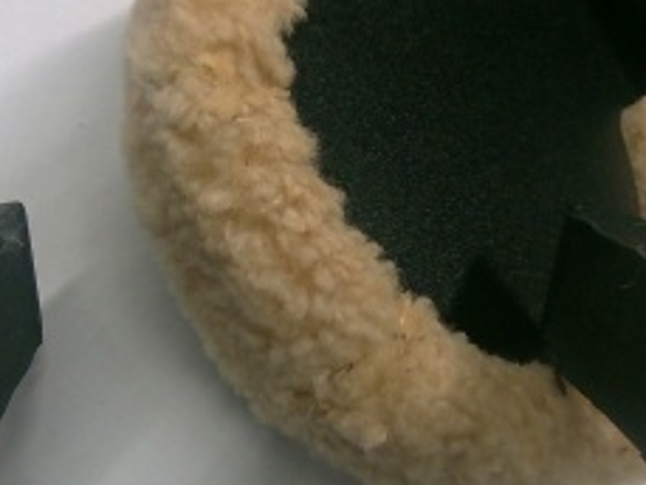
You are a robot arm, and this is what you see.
1. Is pixel (77, 477) in excess of 5.3 centimeters from the lens?
Yes
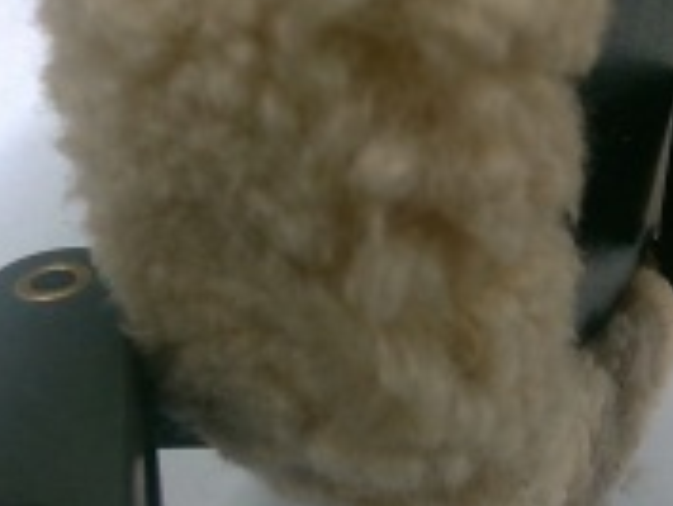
2. Is pixel (397, 165) in excess of 3 centimeters from the lens?
Yes
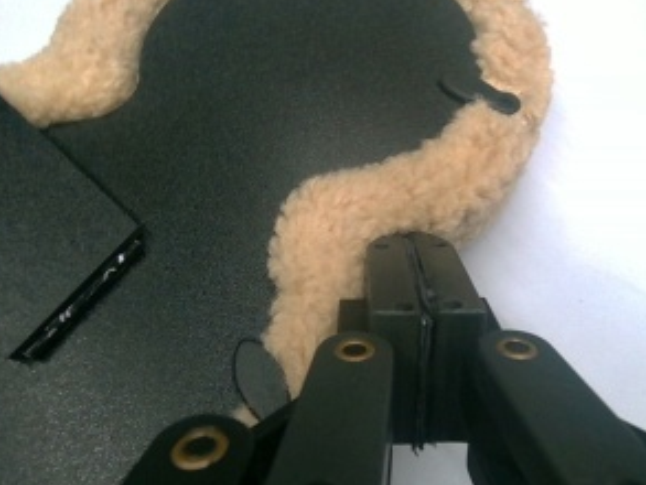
3. Is pixel (580, 369) in excess of 6 centimeters from the lens?
Yes
